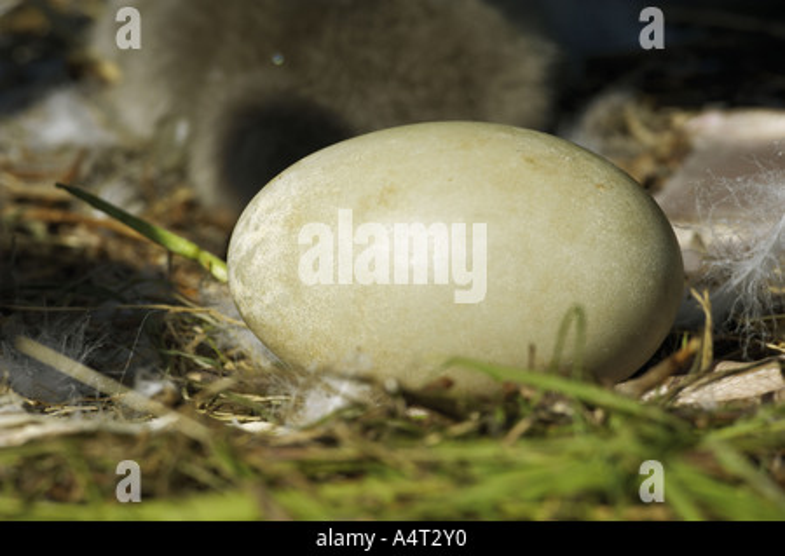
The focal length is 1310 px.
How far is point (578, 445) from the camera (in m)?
0.270
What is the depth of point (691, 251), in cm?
39.0
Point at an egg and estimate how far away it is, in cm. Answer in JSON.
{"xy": [456, 258], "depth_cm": 31.4}
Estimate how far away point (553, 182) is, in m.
0.324
